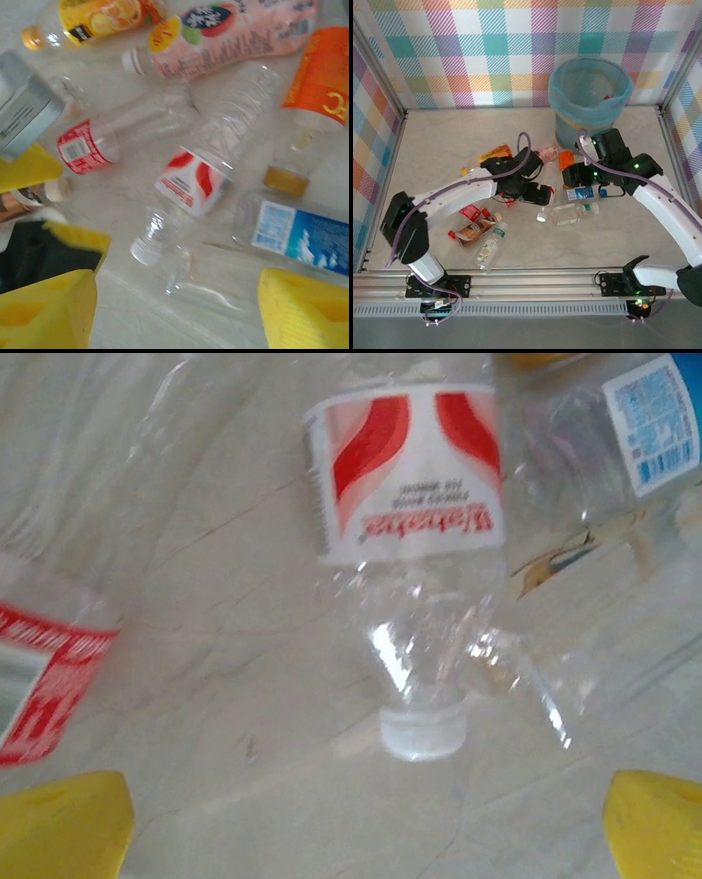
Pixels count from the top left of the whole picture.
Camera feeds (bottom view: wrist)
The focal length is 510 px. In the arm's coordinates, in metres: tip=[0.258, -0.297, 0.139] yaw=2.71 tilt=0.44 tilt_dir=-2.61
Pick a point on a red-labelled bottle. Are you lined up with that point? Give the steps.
Red-labelled bottle: pixel (17, 670)
Where the gripper would land: (290, 666)
Gap right in the picture ≈ -0.079 m
Gap up in the picture ≈ 0.015 m
Picture right, in the arm's axes = (cos(yaw), sin(yaw)) = (cos(2.71), sin(2.71)) = (-0.908, 0.418)
Picture up, in the arm's axes = (-sin(yaw), cos(yaw)) = (-0.418, -0.908)
Move = gap right × picture right + gap up × picture up = -0.079 × (-0.908, 0.418) + 0.015 × (-0.418, -0.908) = (0.065, -0.047) m
Goal = tip + move = (0.258, -0.297) + (0.065, -0.047) = (0.323, -0.344) m
Length of the move = √(0.065² + (-0.047)²) = 0.080 m
Lined up (within 0.02 m)? 0.080 ≥ 0.02, so no
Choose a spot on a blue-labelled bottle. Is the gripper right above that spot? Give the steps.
Blue-labelled bottle: pixel (693, 407)
Where the gripper would land: (290, 666)
Gap right in the picture ≈ 0.132 m
Gap up in the picture ≈ 0.095 m
Picture right, in the arm's axes = (cos(yaw), sin(yaw)) = (cos(2.71), sin(2.71)) = (-0.908, 0.418)
Picture up, in the arm's axes = (-sin(yaw), cos(yaw)) = (-0.418, -0.908)
Move = gap right × picture right + gap up × picture up = 0.132 × (-0.908, 0.418) + 0.095 × (-0.418, -0.908) = (-0.160, -0.031) m
Goal = tip + move = (0.258, -0.297) + (-0.160, -0.031) = (0.098, -0.328) m
Length of the move = √((-0.160)² + (-0.031)²) = 0.163 m
Lined up (within 0.02 m)? 0.163 ≥ 0.02, so no
